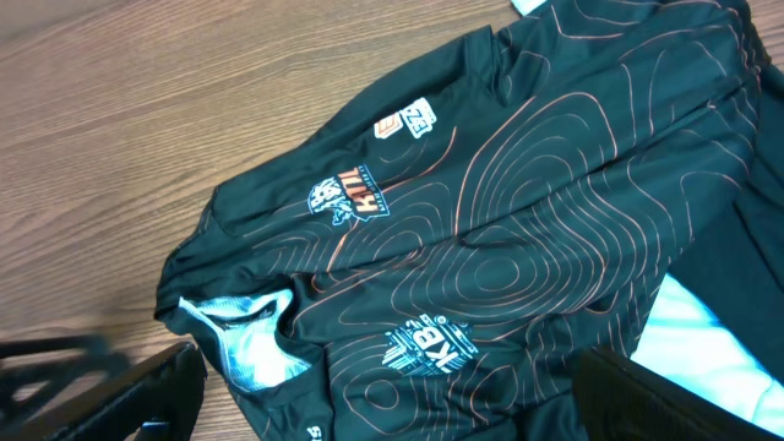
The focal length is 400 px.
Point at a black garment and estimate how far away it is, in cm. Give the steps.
Position in the image: (472, 227)
Edges: (201, 219), (712, 219)
Apparent size = 712 - 201 = 511 px
Physical size ≈ 40.9 cm
Distance from the camera = focal length × physical size / apparent size = 400 × 40.9 / 511 = 32.0 cm
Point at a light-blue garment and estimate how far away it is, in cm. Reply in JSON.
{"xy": [690, 349], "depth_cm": 26.9}
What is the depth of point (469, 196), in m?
0.329
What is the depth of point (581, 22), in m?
0.326
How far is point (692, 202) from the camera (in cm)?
26.9
